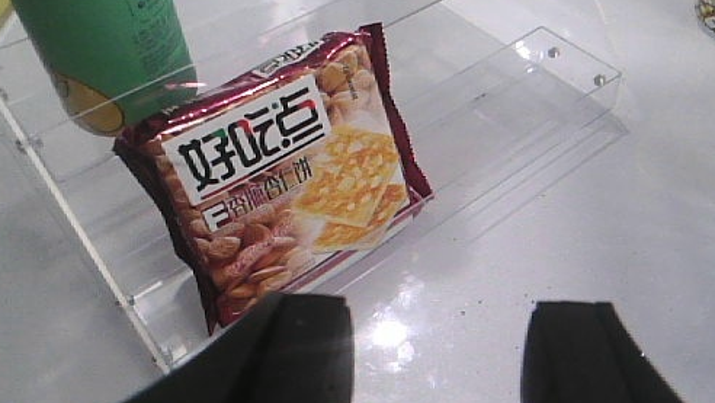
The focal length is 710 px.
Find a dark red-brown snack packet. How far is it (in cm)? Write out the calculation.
Pixel: (282, 173)
Endpoints: (169, 230), (399, 119)
Apparent size = sqrt((399 - 169)^2 + (230 - 119)^2) = 255 px
Actual size: about 13.6 cm
Distance from the camera = focal length * actual size / apparent size = 710 * 13.6 / 255 = 37.9 cm
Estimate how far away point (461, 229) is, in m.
0.45
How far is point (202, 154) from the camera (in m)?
0.33
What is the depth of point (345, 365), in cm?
9.9
